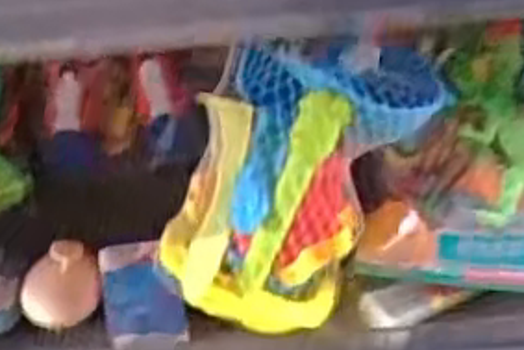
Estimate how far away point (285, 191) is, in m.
0.842
